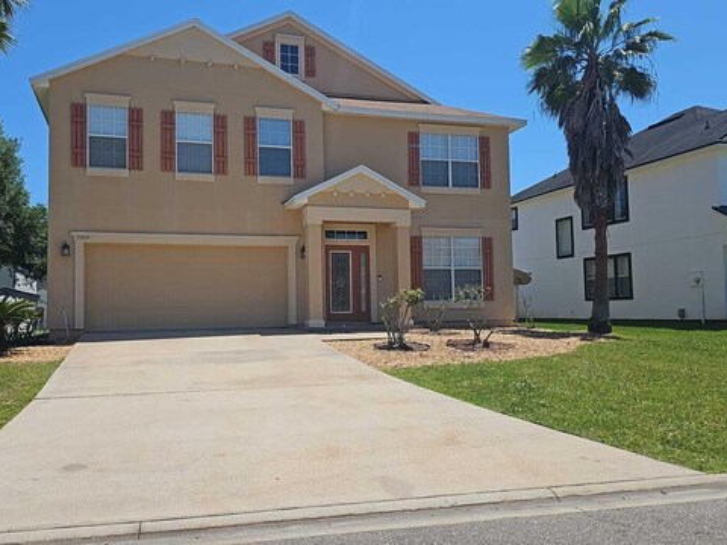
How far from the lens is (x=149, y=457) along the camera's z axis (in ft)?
22.8

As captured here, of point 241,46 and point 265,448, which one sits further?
point 241,46

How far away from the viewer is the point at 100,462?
679cm

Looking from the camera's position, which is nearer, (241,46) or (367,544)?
(367,544)

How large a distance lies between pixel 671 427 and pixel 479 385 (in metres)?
3.24

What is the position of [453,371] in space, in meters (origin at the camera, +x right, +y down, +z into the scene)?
(1.55, 1.71, 12.41)

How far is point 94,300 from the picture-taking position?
17929 millimetres

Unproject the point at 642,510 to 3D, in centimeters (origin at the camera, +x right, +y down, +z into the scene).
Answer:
(216, 185, 565)

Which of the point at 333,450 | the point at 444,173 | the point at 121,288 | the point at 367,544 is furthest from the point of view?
the point at 444,173

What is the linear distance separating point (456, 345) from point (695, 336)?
766 centimetres

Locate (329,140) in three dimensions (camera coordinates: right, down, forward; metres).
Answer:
(-0.98, -3.78, 20.43)

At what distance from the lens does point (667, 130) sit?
3052cm

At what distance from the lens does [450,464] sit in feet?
22.3

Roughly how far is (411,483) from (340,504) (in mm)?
806

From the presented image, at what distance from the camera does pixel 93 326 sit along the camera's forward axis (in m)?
17.9

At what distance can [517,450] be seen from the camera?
24.0 feet

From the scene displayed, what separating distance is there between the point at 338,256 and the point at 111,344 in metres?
6.98

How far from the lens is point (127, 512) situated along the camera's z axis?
5409mm

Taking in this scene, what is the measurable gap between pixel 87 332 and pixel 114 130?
5182 millimetres

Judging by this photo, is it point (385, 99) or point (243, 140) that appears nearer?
point (243, 140)

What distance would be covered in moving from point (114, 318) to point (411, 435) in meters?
12.3

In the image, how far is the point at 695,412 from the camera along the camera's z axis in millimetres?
9090

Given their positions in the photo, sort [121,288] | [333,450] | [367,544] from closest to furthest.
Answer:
[367,544] → [333,450] → [121,288]
